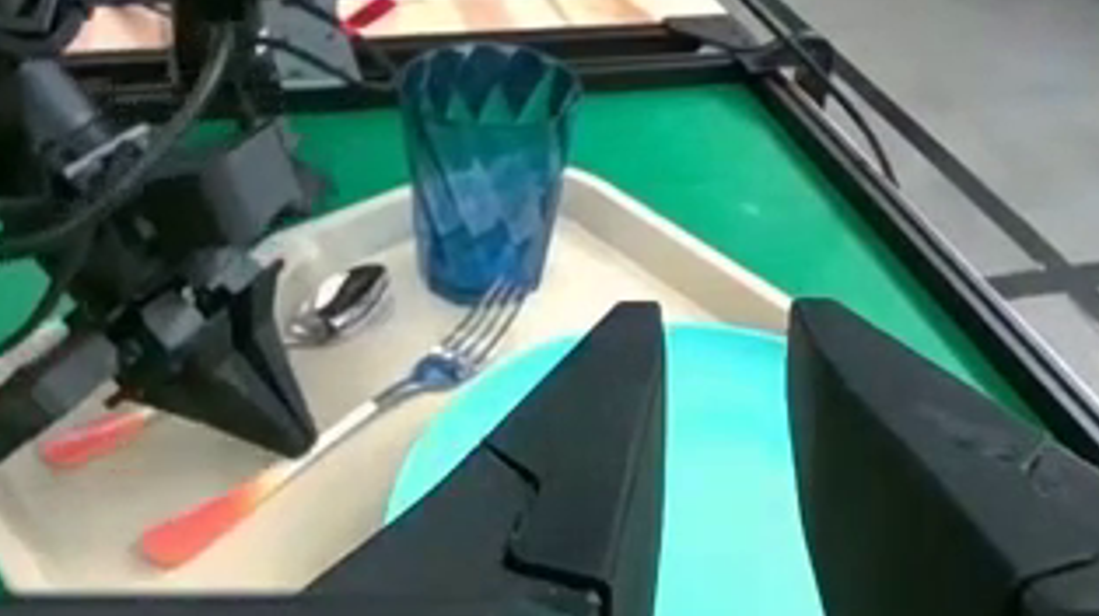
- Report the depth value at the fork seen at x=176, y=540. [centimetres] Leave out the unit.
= 44.5
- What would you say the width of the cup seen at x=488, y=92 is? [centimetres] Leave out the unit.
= 7.3
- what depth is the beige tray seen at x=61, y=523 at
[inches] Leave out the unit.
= 17.6
